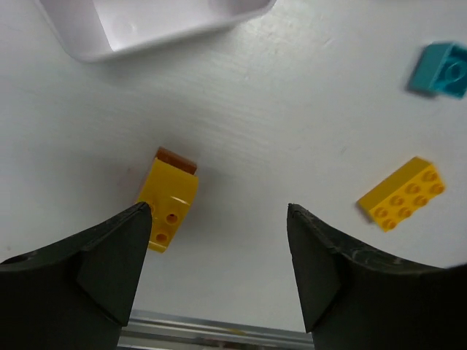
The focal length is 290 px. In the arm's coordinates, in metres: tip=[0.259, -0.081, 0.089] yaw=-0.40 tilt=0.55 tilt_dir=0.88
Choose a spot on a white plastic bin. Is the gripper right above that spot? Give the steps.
White plastic bin: at (141, 25)
Spot straight below the gripper: (204, 163)
Offset right in the picture ~ -0.037 m
Offset up in the picture ~ 0.095 m
Picture right, in the arm's axes = (cos(yaw), sin(yaw)) = (cos(-0.40), sin(-0.40)) = (0.921, -0.389)
Picture up, in the arm's axes = (-sin(yaw), cos(yaw)) = (0.389, 0.921)
Move = offset right * picture right + offset up * picture up = -0.037 * (0.921, -0.389) + 0.095 * (0.389, 0.921) = (0.003, 0.102) m
Goal = tip + move = (0.259, -0.081) + (0.003, 0.102) = (0.262, 0.021) m
Length of the move = sqrt(0.003**2 + 0.102**2) = 0.102 m
Lined up (within 0.02 m)? 0.102 >= 0.02, so no
